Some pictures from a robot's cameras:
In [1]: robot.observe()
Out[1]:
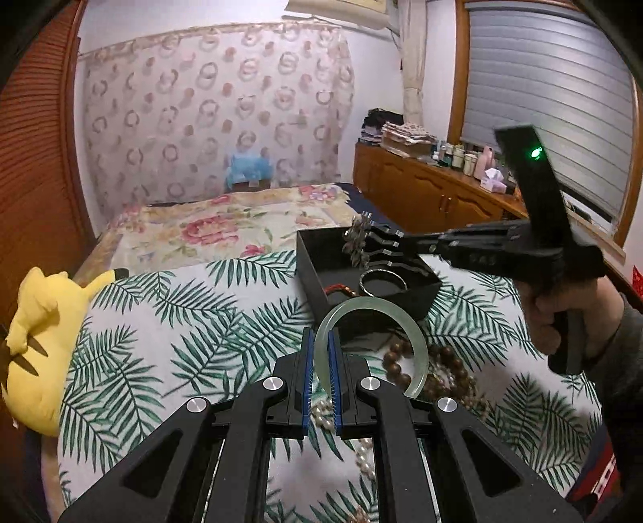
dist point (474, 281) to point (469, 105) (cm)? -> 187.1
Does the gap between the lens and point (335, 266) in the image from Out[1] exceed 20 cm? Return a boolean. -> True
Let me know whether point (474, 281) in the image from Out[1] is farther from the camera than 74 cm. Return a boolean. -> False
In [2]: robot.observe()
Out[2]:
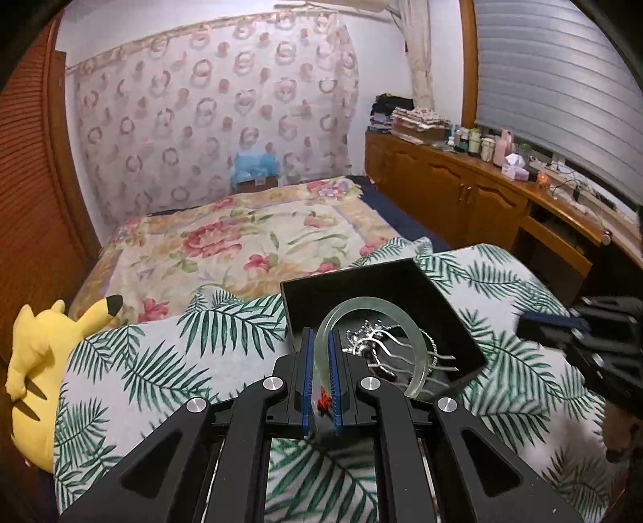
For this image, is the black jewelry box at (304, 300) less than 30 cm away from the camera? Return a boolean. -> True
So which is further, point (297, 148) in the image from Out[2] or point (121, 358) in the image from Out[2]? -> point (297, 148) in the image from Out[2]
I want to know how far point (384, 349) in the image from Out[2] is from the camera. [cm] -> 19.8
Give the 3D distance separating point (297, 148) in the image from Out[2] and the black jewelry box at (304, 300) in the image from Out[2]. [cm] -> 190.0
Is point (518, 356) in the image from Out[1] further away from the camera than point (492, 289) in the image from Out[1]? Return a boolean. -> False
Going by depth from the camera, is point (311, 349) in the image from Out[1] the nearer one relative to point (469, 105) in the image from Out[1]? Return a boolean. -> True
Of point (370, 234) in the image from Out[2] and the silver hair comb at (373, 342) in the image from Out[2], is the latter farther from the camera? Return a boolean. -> False
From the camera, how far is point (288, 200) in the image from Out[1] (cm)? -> 130.0
